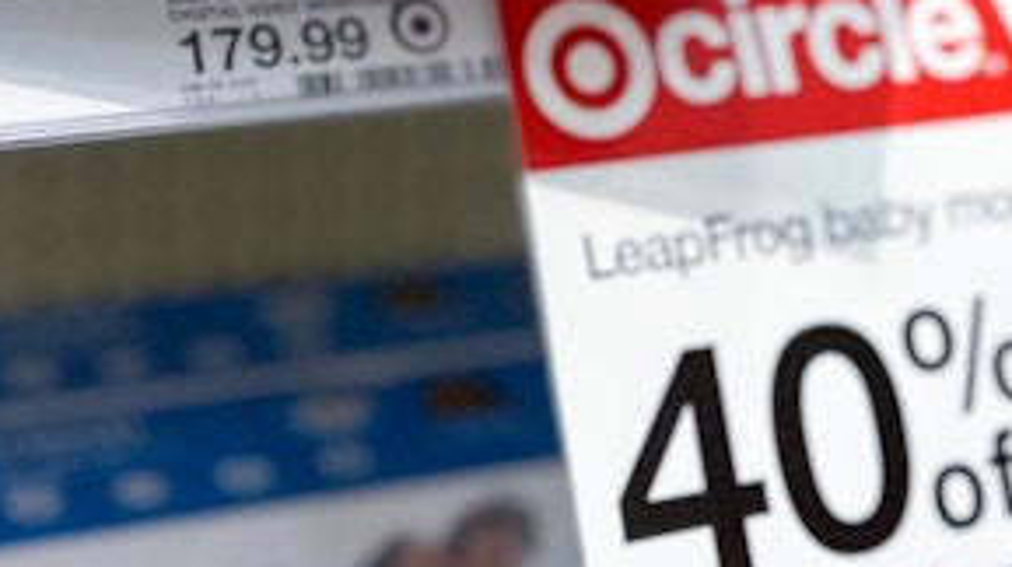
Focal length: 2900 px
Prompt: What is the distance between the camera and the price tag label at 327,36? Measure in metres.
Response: Maybe 0.556 m.

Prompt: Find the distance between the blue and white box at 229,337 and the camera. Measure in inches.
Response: Approximately 30.3 in.

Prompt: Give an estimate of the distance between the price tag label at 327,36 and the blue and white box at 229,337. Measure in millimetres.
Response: About 237 mm apart.

